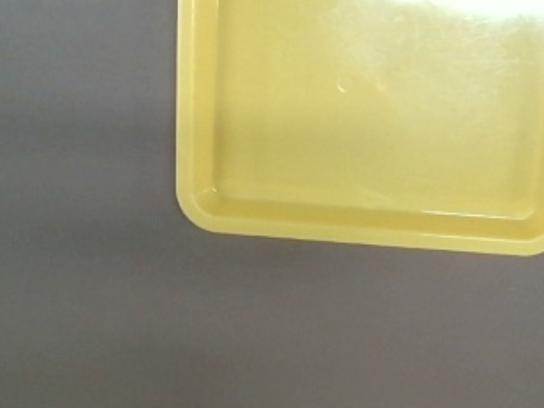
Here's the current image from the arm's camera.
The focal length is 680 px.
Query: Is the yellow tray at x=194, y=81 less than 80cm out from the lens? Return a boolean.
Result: True
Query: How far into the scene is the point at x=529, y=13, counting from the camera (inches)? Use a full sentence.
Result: In camera coordinates, the point at x=529, y=13 has a depth of 21in.
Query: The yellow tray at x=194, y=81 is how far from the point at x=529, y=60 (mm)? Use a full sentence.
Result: Between the point at x=529, y=60 and the yellow tray at x=194, y=81, the distance is 278mm.
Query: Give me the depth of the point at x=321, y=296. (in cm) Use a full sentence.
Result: In camera coordinates, the point at x=321, y=296 has a depth of 62cm.
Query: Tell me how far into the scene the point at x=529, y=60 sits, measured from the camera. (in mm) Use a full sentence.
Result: Measured from the camera, the point at x=529, y=60 is 540mm away.
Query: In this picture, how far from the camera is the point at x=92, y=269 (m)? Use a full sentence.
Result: The point at x=92, y=269 has a depth from the camera of 0.66m.
